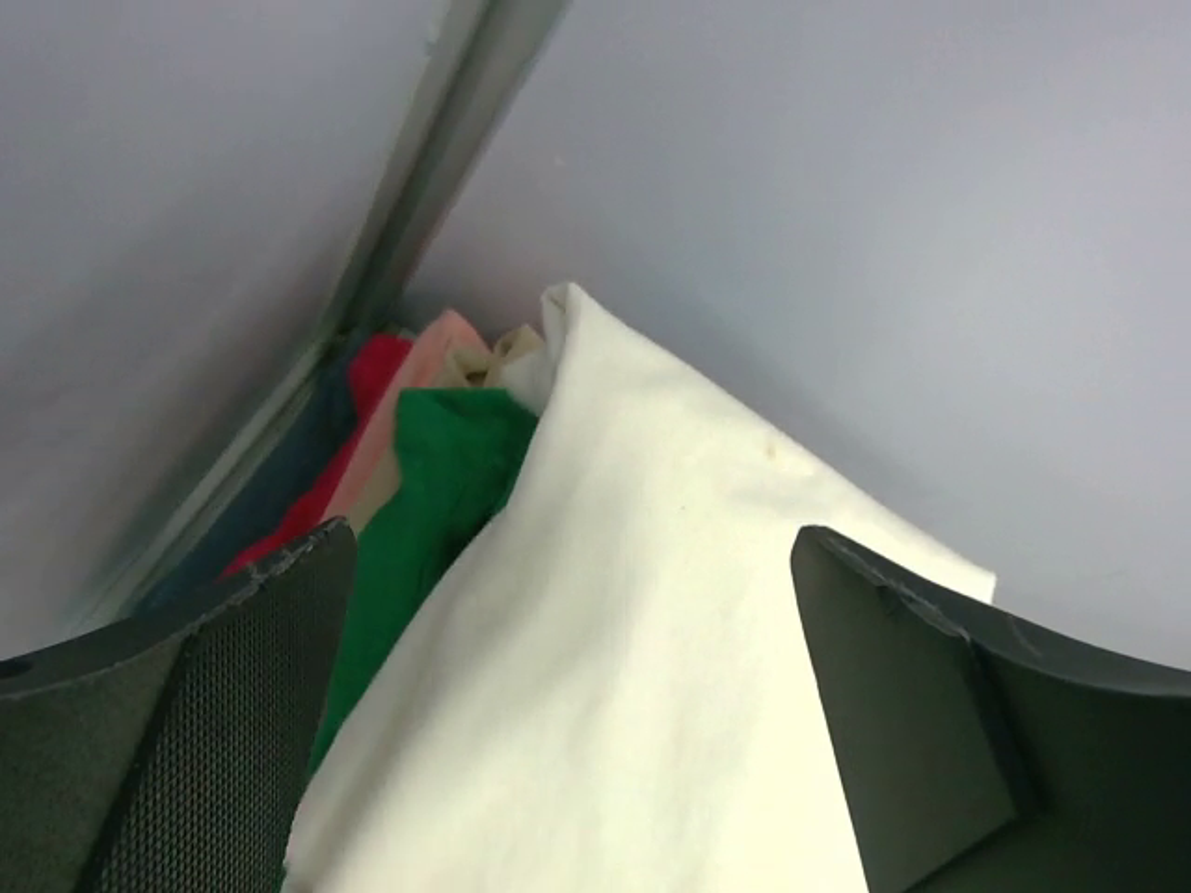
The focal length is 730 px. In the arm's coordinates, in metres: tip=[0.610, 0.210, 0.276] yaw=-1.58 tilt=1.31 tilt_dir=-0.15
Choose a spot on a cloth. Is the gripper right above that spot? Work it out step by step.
Cloth: pixel (592, 717)
Spot straight below the gripper: (477, 594)
Error right in the image ~ 0.035 m
Error up in the image ~ -0.031 m
Image right, in the arm's axes = (cos(yaw), sin(yaw)) = (cos(-1.58), sin(-1.58)) = (-0.009, -1.000)
Image up, in the arm's axes = (-sin(yaw), cos(yaw)) = (1.000, -0.009)
Move = error right * image right + error up * image up = 0.035 * (-0.009, -1.000) + (-0.031) * (1.000, -0.009) = (-0.031, -0.035) m
New position = tip + move = (0.610, 0.210) + (-0.031, -0.035) = (0.579, 0.175) m
Distance to move = sqrt((-0.031)**2 + (-0.035)**2) = 0.047 m
Lined up (within 0.02 m)? 0.047 >= 0.02, so no
